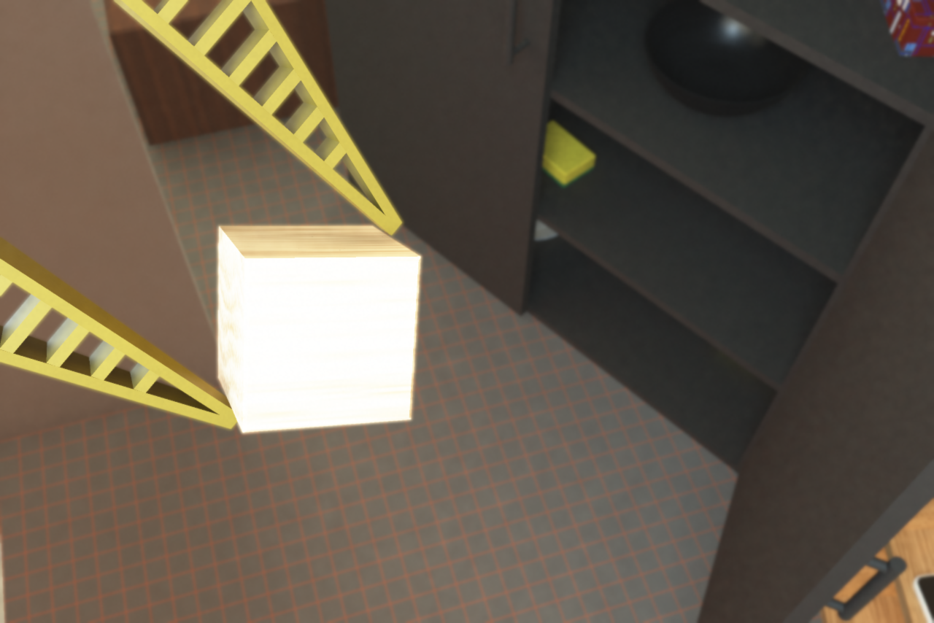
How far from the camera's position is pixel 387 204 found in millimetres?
207

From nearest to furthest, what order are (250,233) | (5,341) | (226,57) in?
(5,341)
(250,233)
(226,57)

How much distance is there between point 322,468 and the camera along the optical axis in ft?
4.352

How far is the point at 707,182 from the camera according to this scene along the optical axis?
102.9cm

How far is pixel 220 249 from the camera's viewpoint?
21.5 centimetres

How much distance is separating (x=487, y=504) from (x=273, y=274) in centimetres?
114.5

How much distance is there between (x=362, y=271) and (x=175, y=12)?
5.9cm

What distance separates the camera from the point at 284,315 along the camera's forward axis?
19.0cm

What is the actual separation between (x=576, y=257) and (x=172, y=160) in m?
0.702

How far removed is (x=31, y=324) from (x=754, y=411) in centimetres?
129.0

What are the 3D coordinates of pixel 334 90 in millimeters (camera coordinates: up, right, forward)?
(382, -229, 1682)

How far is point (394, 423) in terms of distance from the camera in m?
1.367

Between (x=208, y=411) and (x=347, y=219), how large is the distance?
138.8cm

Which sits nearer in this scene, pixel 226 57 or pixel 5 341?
pixel 5 341

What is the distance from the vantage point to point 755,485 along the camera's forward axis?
43.66 inches

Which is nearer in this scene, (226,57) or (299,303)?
(299,303)

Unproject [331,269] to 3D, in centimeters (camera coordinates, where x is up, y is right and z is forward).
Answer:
(0.8, -2.7, 19.2)

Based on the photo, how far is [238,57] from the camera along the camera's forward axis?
0.192 meters

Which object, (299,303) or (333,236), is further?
(333,236)

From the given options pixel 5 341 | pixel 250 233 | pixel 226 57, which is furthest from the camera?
pixel 226 57

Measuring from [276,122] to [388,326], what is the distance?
0.046 metres

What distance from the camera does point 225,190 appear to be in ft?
5.272

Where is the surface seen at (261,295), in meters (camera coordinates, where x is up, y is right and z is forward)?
(0.003, -0.040, 0.188)
